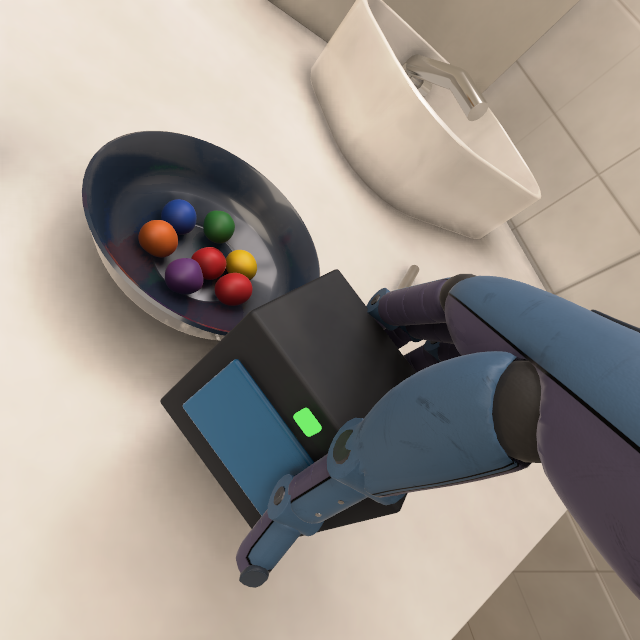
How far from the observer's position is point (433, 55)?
0.718 metres

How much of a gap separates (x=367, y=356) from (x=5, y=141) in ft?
0.904

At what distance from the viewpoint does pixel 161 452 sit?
0.217m

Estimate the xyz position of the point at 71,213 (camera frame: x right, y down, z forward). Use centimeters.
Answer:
(-16.7, -7.2, 24.9)

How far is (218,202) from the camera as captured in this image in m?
0.317

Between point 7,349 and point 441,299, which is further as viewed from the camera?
point 7,349

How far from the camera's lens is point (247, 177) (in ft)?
1.033

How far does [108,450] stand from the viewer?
7.91 inches

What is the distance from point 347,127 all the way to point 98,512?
531 mm

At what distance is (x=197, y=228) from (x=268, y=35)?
46.9 centimetres

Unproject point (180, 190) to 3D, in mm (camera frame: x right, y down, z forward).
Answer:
(-112, -104, 297)

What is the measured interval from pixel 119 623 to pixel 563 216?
1065 millimetres

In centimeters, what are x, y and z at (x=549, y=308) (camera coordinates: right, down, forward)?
(5.5, -0.3, 8.9)

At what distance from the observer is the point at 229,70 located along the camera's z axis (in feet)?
1.515

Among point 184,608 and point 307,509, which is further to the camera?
point 184,608

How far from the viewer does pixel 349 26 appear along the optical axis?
1.751 ft

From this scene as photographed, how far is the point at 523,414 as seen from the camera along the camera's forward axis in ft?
0.249

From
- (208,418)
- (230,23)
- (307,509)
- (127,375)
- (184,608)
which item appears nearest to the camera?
(307,509)

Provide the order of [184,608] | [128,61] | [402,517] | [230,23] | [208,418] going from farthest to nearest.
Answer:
[230,23] → [128,61] → [402,517] → [184,608] → [208,418]

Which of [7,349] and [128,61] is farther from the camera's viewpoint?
[128,61]

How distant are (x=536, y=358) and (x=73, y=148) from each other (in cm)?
32.8

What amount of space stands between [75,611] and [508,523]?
391 millimetres

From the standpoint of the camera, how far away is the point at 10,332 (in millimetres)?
198
